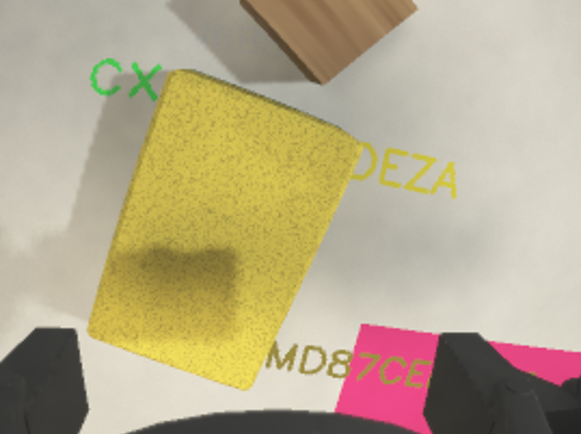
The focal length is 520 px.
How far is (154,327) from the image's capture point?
170 mm

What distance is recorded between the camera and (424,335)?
0.221 meters

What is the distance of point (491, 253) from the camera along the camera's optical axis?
21.2 cm

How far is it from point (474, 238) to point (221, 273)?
11.0cm

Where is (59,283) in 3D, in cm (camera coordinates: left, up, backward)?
(9.9, -2.7, -20.3)

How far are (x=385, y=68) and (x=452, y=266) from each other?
0.285 ft

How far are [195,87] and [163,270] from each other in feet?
0.198

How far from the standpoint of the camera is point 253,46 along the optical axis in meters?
0.182

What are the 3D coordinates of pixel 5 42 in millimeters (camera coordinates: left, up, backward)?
(109, 72, -173)

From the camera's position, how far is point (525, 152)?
200mm

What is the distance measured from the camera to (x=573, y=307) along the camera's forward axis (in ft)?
0.733

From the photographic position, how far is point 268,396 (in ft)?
0.740

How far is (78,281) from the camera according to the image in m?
0.204
